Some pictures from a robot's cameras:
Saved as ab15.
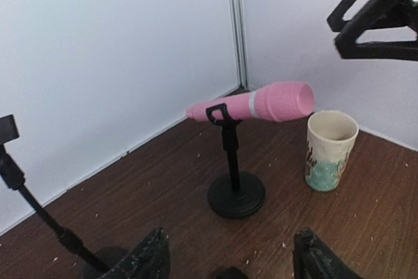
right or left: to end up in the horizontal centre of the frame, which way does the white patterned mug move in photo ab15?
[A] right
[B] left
B
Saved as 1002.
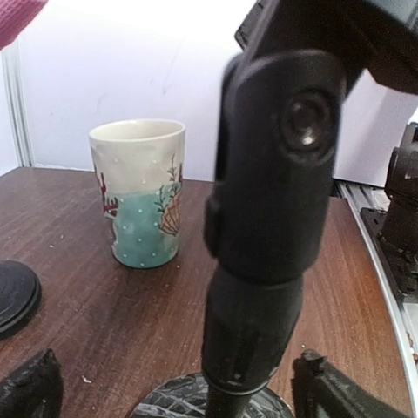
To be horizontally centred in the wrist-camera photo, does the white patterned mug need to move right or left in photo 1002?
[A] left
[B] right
B
